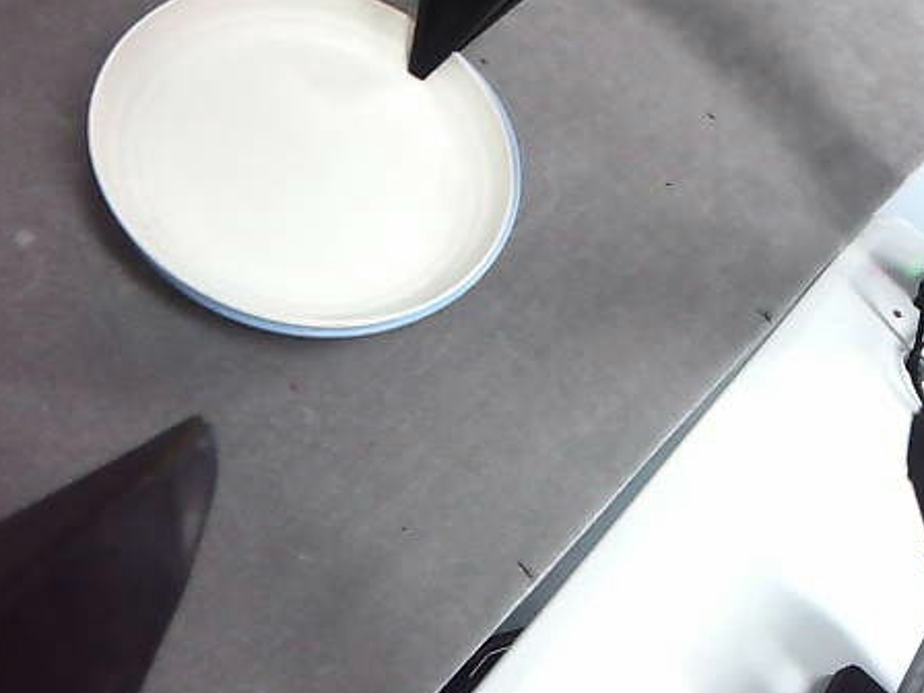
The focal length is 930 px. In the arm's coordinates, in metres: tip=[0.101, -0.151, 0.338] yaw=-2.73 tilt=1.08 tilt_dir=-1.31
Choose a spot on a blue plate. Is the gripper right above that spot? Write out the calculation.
Blue plate: at (504, 182)
Where the gripper would land: below the image
Gap right in the image: about 0.041 m
Gap up in the image: about 0.312 m
Image right, in the arm's axes = (cos(yaw), sin(yaw)) = (cos(-2.73), sin(-2.73)) = (-0.916, -0.400)
Image up, in the arm's axes = (-sin(yaw), cos(yaw)) = (0.400, -0.916)
Move = gap right * image right + gap up * image up = 0.041 * (-0.916, -0.400) + 0.312 * (0.400, -0.916) = (0.087, -0.302) m
Target = tip + move = (0.101, -0.151) + (0.087, -0.302) = (0.188, -0.453) m
Length of the move = sqrt(0.087^2 + (-0.302)^2) = 0.314 m
Lined up (within 0.02 m)? 0.314 >= 0.02, so no
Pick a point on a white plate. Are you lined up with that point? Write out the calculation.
White plate: at (293, 153)
Where the gripper would land: below the image
Gap right in the image: about -0.077 m
Gap up in the image: about 0.305 m
Image right, in the arm's axes = (cos(yaw), sin(yaw)) = (cos(-2.73), sin(-2.73)) = (-0.916, -0.400)
Image up, in the arm's axes = (-sin(yaw), cos(yaw)) = (0.400, -0.916)
Move = gap right * image right + gap up * image up = -0.077 * (-0.916, -0.400) + 0.305 * (0.400, -0.916) = (0.193, -0.249) m
Target = tip + move = (0.101, -0.151) + (0.193, -0.249) = (0.294, -0.400) m
Length of the move = sqrt(0.193^2 + (-0.249)^2) = 0.315 m
Lined up (within 0.02 m)? 0.315 >= 0.02, so no
